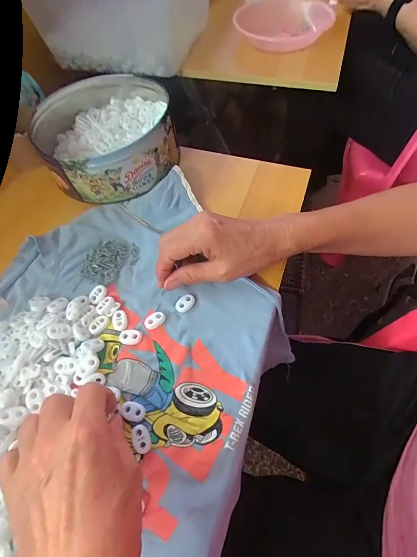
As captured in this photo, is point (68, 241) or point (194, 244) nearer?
point (194, 244)

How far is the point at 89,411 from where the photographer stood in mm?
206

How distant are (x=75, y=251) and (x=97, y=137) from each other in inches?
7.17

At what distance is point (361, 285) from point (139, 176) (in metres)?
0.712

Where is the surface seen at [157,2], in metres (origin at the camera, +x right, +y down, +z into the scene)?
(-0.098, -0.524, 0.565)

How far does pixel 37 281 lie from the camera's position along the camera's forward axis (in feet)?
1.140

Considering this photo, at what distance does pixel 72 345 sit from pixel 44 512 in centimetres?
15.1

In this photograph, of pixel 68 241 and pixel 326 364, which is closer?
pixel 68 241

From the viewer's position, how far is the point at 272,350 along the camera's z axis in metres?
0.384

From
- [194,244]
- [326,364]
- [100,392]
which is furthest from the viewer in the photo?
[326,364]

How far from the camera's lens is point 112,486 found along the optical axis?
177 millimetres

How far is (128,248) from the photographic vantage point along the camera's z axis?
14.28 inches

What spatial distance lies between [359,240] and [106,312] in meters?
0.281

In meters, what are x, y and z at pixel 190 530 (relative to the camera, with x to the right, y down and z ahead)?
(-0.014, 0.193, 0.228)

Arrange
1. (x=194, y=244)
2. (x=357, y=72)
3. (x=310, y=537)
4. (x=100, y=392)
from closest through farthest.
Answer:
(x=100, y=392) < (x=194, y=244) < (x=310, y=537) < (x=357, y=72)

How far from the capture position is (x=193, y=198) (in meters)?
0.389

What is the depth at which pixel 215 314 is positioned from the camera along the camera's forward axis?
315mm

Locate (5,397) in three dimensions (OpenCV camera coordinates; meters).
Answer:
(-0.180, 0.106, 0.264)

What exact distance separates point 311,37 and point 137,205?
0.538 m

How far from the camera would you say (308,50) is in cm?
59.0

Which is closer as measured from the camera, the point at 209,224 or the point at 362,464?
the point at 209,224

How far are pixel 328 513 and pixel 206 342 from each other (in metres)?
0.242

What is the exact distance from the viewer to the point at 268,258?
292 mm
